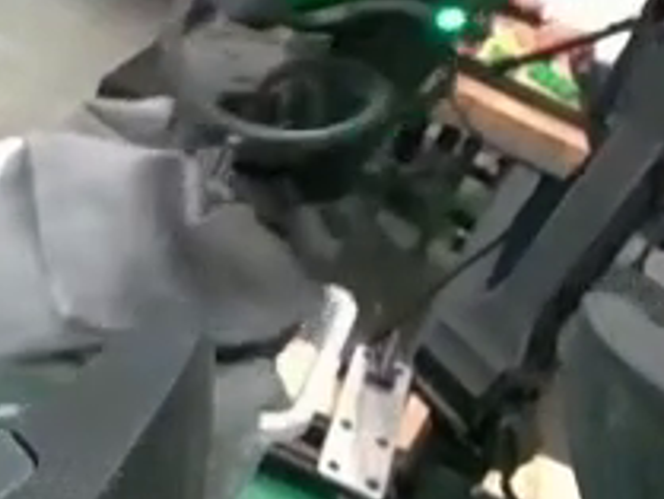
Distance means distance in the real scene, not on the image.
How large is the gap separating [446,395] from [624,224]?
0.546ft

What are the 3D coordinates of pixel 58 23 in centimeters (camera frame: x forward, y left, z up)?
(374.4, 102.1, 84.2)

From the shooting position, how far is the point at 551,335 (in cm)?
67.9

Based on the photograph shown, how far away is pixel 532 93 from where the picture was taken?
6.493 feet

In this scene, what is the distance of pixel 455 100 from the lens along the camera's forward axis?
6.193 ft

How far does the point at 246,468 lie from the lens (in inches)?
21.87

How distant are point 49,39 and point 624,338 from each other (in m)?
3.671

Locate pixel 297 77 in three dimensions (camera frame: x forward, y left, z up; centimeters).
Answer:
(45.2, 1.6, 7.6)

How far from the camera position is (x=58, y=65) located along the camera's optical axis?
340.6 centimetres

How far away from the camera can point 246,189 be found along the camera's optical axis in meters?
0.477

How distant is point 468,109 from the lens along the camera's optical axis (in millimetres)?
1882

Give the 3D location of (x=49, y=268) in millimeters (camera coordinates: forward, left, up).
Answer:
(518, 144, -9)

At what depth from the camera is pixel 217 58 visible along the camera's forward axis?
17.75 inches

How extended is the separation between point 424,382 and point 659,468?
2.122 feet

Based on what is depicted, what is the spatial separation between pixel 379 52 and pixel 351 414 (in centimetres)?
40.3

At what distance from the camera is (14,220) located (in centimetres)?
53.8
